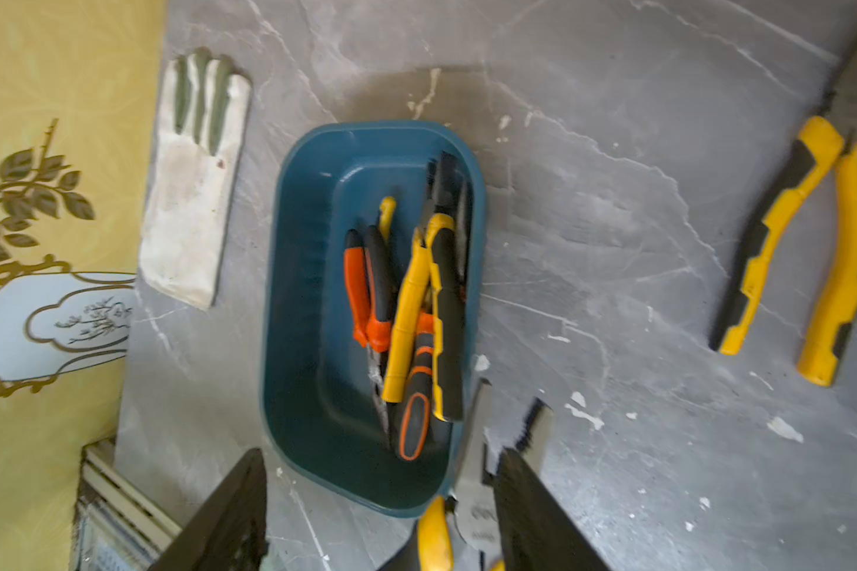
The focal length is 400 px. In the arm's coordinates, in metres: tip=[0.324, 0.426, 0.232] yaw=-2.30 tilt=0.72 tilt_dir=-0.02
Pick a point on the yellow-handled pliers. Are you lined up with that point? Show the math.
Yellow-handled pliers: pixel (840, 144)
Spot straight below the gripper: (525, 340)
Gap right in the picture ≈ 0.156 m
Gap up in the picture ≈ 0.107 m
Picture right, in the arm's axes = (cos(yaw), sin(yaw)) = (cos(-2.30), sin(-2.30)) = (-0.666, -0.746)
Picture up, in the arm's axes = (-sin(yaw), cos(yaw)) = (0.746, -0.666)
Move = gap right × picture right + gap up × picture up = 0.156 × (-0.666, -0.746) + 0.107 × (0.746, -0.666) = (-0.024, -0.188) m
Target = tip + move = (0.324, 0.426) + (-0.024, -0.188) = (0.300, 0.238) m
Distance to move = √((-0.024)² + (-0.188)²) = 0.190 m
Lined up (within 0.02 m)? 0.190 ≥ 0.02, so no
